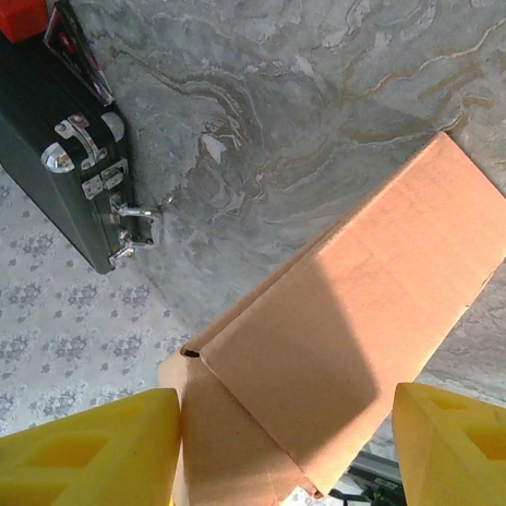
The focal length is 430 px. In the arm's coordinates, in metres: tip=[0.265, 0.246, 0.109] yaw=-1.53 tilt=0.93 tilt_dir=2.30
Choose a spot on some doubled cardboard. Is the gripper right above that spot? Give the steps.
Doubled cardboard: at (306, 359)
Going straight down, the gripper lands at: (287, 406)
Offset right in the picture: about -0.004 m
Offset up in the picture: about 0.005 m
Picture right, in the arm's axes = (cos(yaw), sin(yaw)) = (cos(-1.53), sin(-1.53)) = (0.041, -0.999)
Picture up, in the arm's axes = (-sin(yaw), cos(yaw)) = (0.999, 0.041)
Move = offset right * picture right + offset up * picture up = -0.004 * (0.041, -0.999) + 0.005 * (0.999, 0.041) = (0.005, 0.004) m
Target = tip + move = (0.265, 0.246) + (0.005, 0.004) = (0.270, 0.250) m
Distance to move = sqrt(0.005^2 + 0.004^2) = 0.006 m
Lined up (within 0.02 m)? 0.006 < 0.02, so yes
